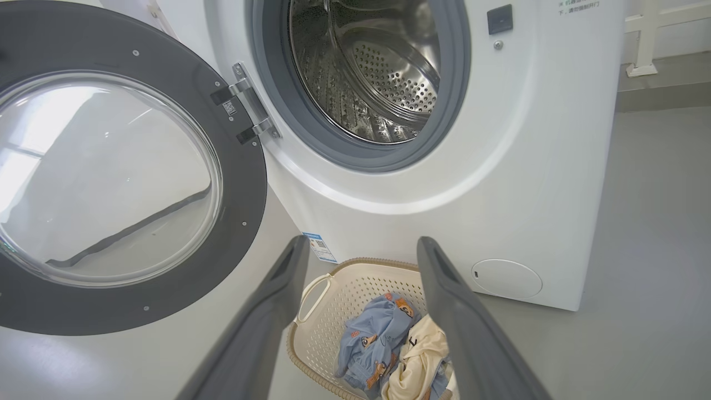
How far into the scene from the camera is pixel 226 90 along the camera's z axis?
1.508ft

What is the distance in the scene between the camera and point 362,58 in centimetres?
70.4

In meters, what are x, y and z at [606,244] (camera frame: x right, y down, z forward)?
(0.504, 0.049, 0.531)

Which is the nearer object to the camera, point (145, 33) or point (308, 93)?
point (145, 33)

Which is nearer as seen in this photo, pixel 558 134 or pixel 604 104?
pixel 604 104

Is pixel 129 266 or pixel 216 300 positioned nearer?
pixel 129 266

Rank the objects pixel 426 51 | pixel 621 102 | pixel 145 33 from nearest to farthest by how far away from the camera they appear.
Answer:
pixel 145 33
pixel 426 51
pixel 621 102

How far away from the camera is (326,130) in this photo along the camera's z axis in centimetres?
52.5

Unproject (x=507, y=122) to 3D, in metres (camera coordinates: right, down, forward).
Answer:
(0.178, -0.113, 0.314)

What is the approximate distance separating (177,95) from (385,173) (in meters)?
0.34

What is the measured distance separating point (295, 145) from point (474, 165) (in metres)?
0.33

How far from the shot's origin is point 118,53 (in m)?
0.36

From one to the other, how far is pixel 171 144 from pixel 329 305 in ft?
1.29

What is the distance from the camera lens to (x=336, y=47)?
708mm

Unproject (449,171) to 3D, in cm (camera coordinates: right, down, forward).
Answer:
(13.9, -7.2, 39.9)

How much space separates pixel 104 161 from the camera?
0.39 metres

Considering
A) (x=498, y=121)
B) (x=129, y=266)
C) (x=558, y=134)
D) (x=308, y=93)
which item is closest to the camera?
(x=558, y=134)

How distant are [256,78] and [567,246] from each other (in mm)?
546

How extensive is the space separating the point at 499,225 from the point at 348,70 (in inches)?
22.83

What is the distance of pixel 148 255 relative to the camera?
444 mm

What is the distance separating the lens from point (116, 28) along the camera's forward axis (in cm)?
35.5

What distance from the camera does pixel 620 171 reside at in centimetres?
65.8

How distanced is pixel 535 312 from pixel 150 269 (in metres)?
0.67
